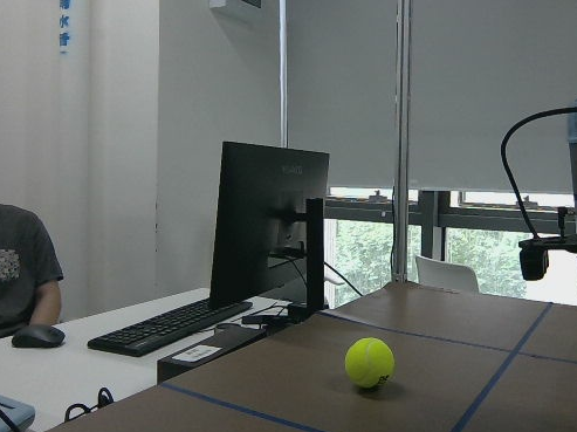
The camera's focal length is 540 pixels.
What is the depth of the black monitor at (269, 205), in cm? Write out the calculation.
Real size ≈ 32.3 cm
Edge pixels: (266, 295), (272, 146)
Size in the image = √((272 - 266)² + (295 - 146)²) = 149 px
Distance from the camera = focal length × real size / size in the image = 540 × 32.3 / 149 = 117.1 cm
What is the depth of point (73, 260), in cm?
231.0
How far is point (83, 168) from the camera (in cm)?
232.6
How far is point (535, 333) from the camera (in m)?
1.026
